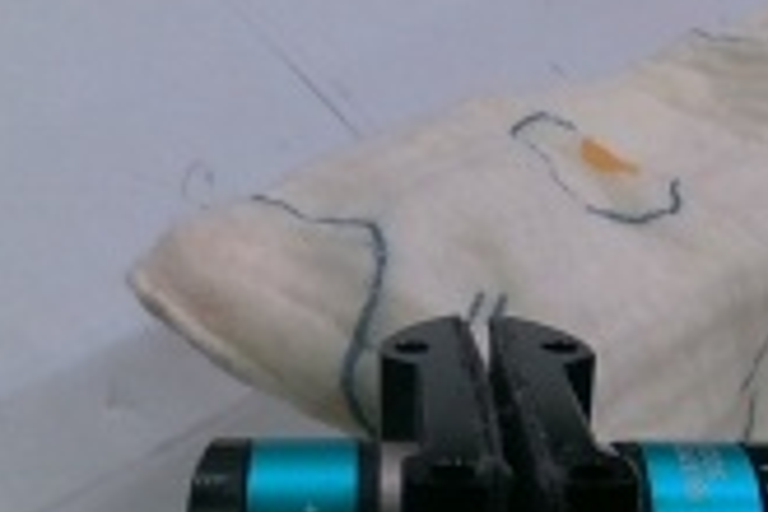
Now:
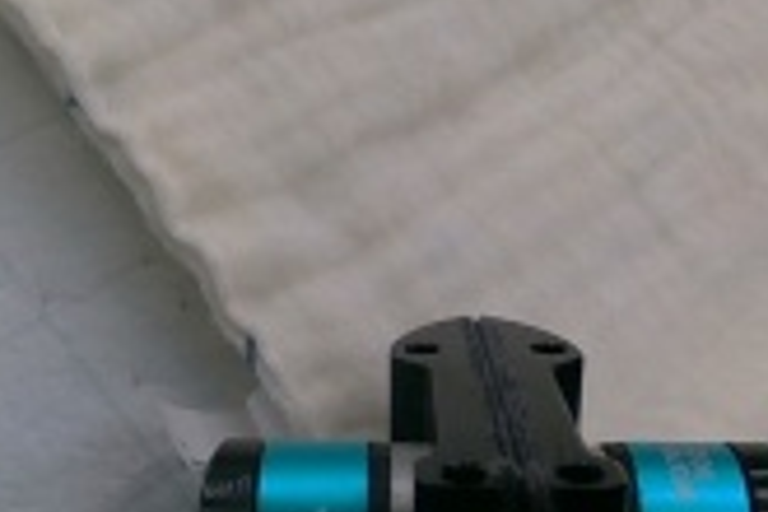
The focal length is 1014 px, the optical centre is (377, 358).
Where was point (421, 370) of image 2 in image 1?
on the gripper
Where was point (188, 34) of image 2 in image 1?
out of view
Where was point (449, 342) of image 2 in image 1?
on the gripper
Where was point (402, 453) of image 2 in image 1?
on the gripper
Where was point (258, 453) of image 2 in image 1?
on the gripper
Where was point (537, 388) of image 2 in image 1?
on the gripper
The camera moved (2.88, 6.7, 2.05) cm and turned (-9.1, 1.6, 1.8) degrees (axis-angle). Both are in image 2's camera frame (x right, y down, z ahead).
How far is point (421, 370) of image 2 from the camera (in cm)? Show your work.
Same point in image 1: it moves with the camera, so can't triangulate
Depth: about 9.3 cm
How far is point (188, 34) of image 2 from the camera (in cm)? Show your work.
Same point in image 1: out of view, so can't triangulate
Depth: about 14.0 cm
